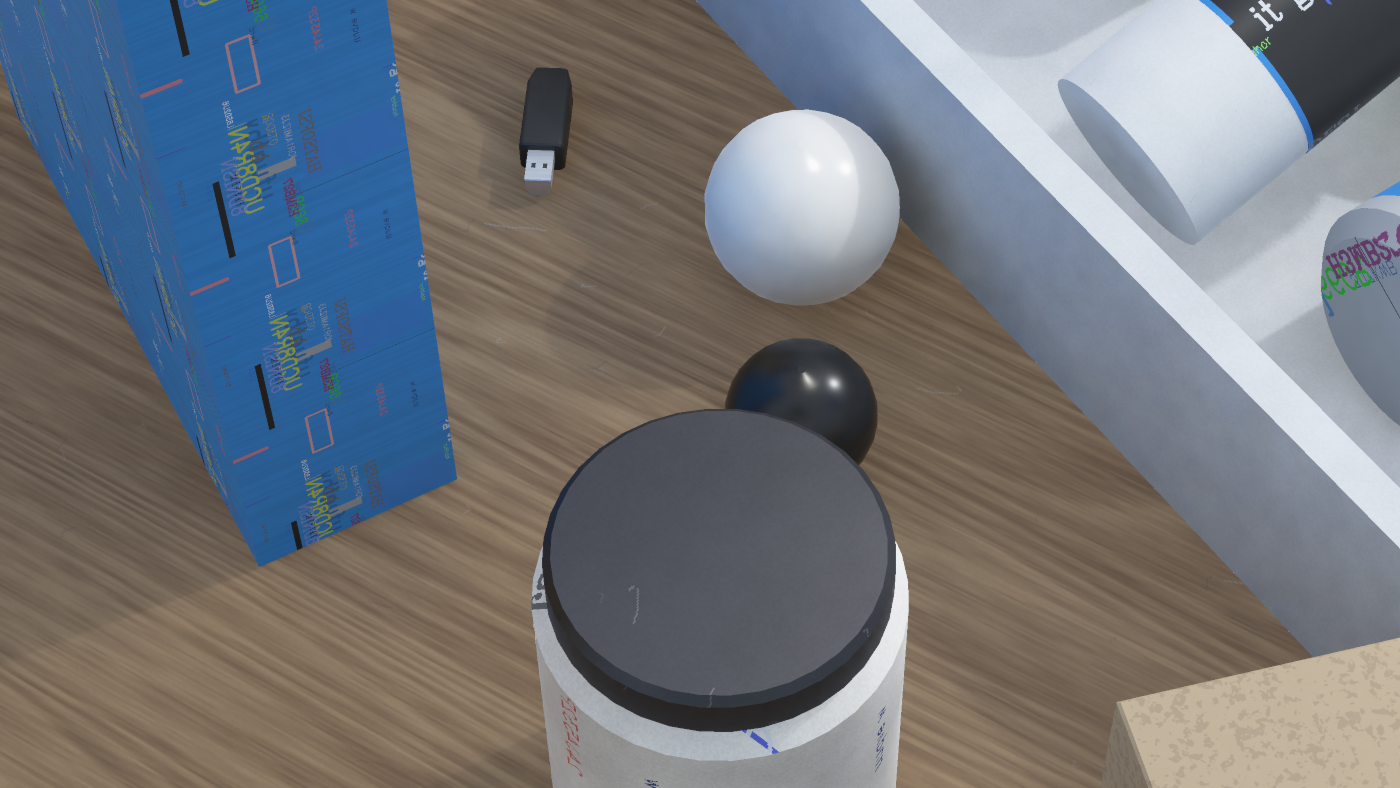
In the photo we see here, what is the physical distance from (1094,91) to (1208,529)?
0.410 ft

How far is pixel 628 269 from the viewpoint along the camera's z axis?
908mm

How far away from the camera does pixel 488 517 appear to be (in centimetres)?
85.8

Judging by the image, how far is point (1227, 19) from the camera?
0.829 meters

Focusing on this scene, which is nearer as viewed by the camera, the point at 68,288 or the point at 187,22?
the point at 187,22

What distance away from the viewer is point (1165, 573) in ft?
2.766

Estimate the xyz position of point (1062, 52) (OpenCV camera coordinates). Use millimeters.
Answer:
(113, -107, 951)

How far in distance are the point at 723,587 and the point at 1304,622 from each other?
202 millimetres

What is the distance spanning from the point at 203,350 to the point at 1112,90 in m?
0.256

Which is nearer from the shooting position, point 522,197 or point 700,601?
point 700,601

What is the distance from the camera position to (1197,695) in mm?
729

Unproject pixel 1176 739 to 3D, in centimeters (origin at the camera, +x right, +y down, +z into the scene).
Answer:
(11.3, 8.2, 72.2)

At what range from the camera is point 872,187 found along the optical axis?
0.864 metres

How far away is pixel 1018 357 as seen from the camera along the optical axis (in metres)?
0.887

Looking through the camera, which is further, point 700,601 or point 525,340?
point 525,340

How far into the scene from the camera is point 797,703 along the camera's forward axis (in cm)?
68.6

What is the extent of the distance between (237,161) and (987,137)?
0.739 feet

